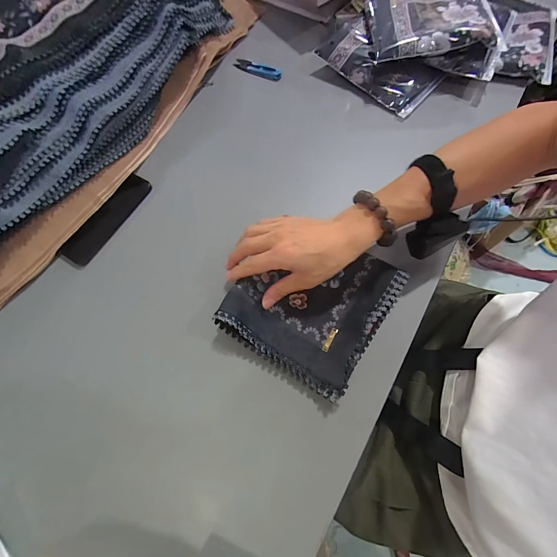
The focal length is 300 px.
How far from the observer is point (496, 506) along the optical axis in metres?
0.27

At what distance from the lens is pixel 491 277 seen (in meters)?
1.11

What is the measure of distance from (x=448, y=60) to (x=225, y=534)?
73.2 centimetres

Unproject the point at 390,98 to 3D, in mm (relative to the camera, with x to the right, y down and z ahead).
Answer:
(187, -300, 494)

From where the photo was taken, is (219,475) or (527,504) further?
(219,475)

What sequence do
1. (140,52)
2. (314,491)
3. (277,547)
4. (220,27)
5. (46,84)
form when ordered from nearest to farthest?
1. (277,547)
2. (314,491)
3. (46,84)
4. (140,52)
5. (220,27)

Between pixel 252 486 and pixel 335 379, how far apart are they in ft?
0.55

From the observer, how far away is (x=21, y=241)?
1.416ft

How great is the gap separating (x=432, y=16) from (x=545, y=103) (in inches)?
12.30

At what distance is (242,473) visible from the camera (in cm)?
36.5

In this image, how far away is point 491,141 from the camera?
0.31m

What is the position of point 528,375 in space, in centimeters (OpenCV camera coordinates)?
(27.7, 10.7, 32.9)

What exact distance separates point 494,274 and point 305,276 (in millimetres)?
1096

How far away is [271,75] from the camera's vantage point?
0.54 meters

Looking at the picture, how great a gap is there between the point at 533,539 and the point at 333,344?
223mm

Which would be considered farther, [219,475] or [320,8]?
[320,8]

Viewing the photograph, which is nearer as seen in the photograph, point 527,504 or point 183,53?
point 527,504

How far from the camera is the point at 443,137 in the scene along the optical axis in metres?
0.49

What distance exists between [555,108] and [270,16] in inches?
22.23

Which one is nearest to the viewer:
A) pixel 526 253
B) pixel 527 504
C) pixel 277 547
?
pixel 527 504

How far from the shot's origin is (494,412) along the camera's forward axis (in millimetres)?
335

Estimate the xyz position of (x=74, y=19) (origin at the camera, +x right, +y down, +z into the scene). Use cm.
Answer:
(-29.8, -37.8, 43.5)

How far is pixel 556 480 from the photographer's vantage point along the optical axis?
0.824 ft
